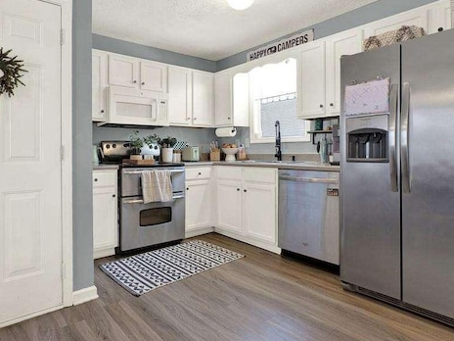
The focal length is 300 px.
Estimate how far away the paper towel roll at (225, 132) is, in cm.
441.0
